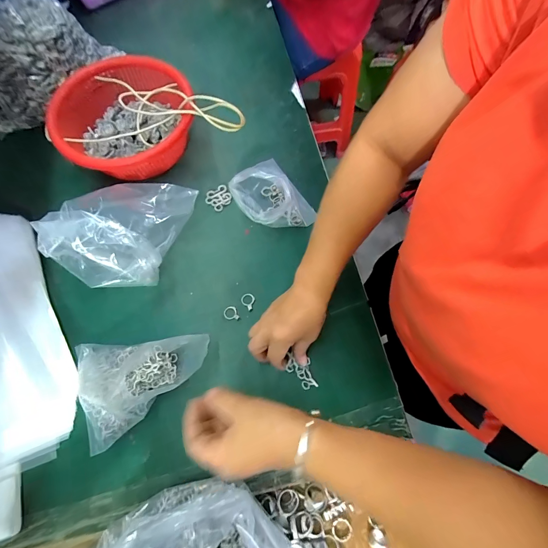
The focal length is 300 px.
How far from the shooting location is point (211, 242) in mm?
489

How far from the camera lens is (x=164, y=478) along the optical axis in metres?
0.38

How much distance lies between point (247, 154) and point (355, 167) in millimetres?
289

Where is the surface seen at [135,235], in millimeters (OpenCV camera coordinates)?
(-179, -49, 382)

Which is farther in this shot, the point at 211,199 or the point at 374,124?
the point at 211,199

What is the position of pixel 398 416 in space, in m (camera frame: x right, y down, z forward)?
(0.169, 0.192, 0.401)

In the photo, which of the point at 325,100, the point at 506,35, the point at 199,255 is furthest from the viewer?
the point at 325,100

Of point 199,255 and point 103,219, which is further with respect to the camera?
point 199,255

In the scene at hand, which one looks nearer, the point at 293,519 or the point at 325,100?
the point at 293,519

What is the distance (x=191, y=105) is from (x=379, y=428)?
53.2 cm

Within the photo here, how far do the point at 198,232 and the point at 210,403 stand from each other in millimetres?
290

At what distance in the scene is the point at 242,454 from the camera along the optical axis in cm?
24.7

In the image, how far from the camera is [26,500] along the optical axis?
368 millimetres

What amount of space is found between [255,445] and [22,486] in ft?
1.14

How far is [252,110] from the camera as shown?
0.55 meters

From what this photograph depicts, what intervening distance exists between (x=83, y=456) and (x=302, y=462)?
0.32m

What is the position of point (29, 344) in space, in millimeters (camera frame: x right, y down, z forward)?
(-335, 97, 407)

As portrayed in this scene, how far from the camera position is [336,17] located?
766mm

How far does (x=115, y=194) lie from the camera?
0.44m

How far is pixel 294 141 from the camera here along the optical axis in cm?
56.4

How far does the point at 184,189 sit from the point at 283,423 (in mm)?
363

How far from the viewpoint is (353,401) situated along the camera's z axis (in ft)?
1.35

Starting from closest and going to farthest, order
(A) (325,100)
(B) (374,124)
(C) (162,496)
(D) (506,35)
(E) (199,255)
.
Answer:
1. (D) (506,35)
2. (B) (374,124)
3. (C) (162,496)
4. (E) (199,255)
5. (A) (325,100)
